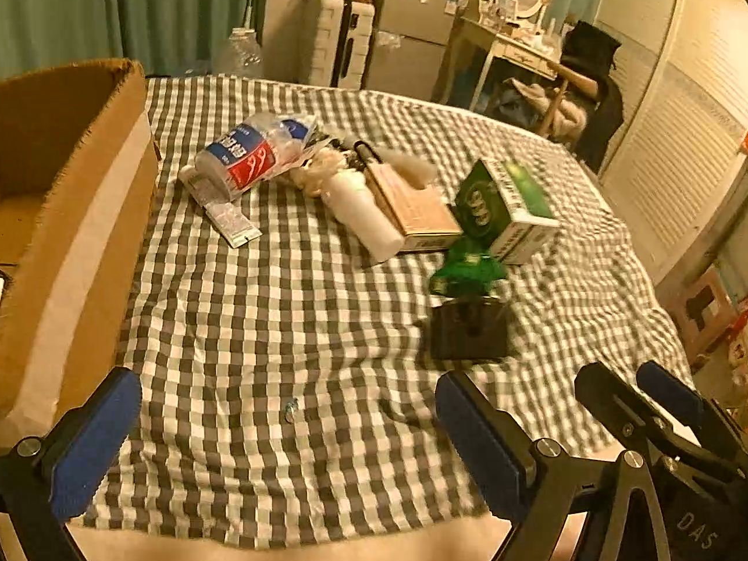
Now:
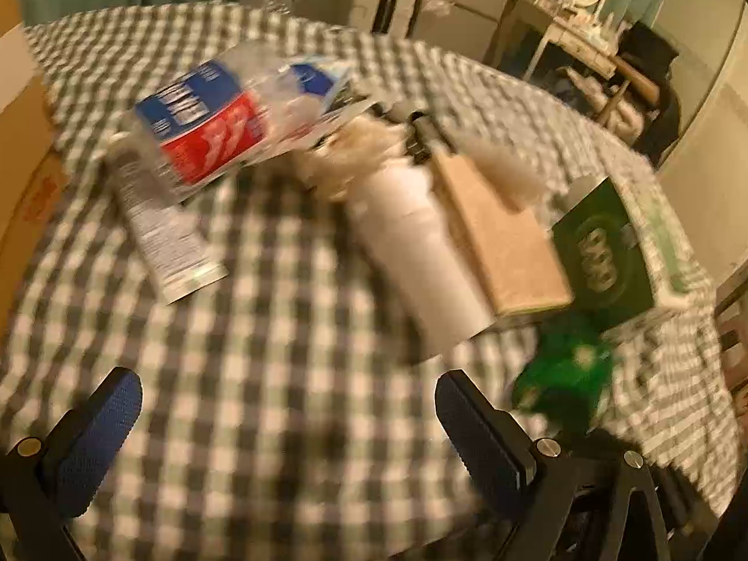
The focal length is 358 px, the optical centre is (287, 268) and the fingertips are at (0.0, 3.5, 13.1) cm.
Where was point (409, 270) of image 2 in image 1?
[357, 223]
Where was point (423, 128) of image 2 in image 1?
[362, 151]
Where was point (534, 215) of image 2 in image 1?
[438, 191]
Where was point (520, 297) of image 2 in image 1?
[419, 228]
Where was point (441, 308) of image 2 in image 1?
[377, 239]
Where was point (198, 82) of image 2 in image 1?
[239, 136]
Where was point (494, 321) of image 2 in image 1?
[406, 242]
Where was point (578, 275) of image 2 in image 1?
[470, 219]
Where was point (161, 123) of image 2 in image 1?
[225, 157]
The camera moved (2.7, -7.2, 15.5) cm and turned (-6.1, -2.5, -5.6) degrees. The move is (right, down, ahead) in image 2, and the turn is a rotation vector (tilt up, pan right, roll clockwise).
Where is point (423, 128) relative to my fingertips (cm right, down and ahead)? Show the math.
Match in image 1: (362, 151)
Lens distortion: too large to triangulate
Estimated depth ~ 21.4 cm
Right of the camera ~ 9.1 cm
Down from the camera ~ -9.3 cm
Offset = (right, down, depth) - fingertips = (9.1, -9.3, 21.4) - (0.0, 3.5, 13.1) = (9.1, -12.8, 8.3) cm
Between the fingers? no
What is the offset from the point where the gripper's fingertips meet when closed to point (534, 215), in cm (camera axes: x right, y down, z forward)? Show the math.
Match in image 1: (438, 191)
Lens distortion: too large to triangulate
Estimated depth ~ 18.6 cm
Right of the camera ~ 15.7 cm
Down from the camera ~ -3.3 cm
Offset = (right, down, depth) - fingertips = (15.7, -3.3, 18.6) - (0.0, 3.5, 13.1) = (15.7, -6.8, 5.5) cm
Between the fingers? no
